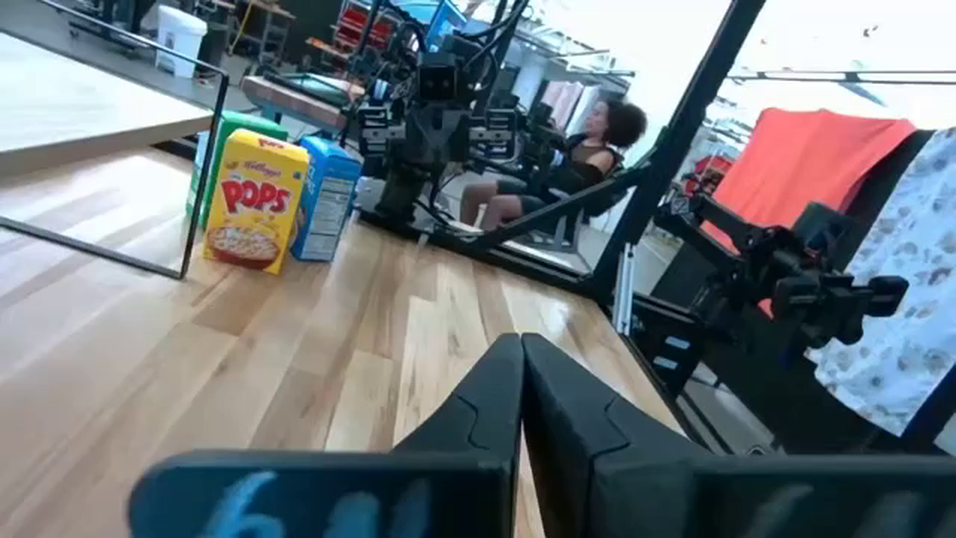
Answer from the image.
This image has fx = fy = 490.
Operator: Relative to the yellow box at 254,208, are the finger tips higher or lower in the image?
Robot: lower
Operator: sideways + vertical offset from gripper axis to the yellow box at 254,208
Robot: 0.225 m to the left, then 0.043 m down
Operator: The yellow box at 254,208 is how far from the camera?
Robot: 0.455 m
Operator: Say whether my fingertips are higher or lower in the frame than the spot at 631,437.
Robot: higher
